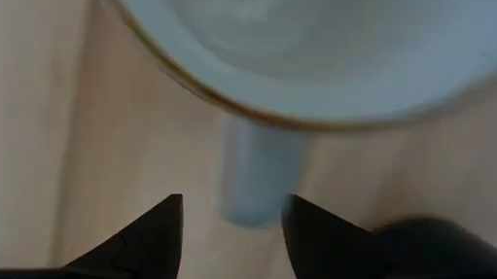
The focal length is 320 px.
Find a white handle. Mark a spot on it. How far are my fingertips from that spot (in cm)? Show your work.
Where the fingertips would meet: pixel (236, 211), depth ~ 11.0 cm
White handle: pixel (262, 173), depth ~ 18.9 cm
Forward = object depth - fingertip depth = 18.9 - 11.0 = 7.9 cm
Right of the fingertips ~ 2.3 cm
Down from the fingertips ~ -0.9 cm
Total distance = sqrt(forward**2 + right**2 + down**2) = sqrt(7.9**2 + 2.3**2 + (-0.9)**2) = 8.3 cm
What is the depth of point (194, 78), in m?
0.17
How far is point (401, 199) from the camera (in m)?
0.20
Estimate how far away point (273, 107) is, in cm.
17.8
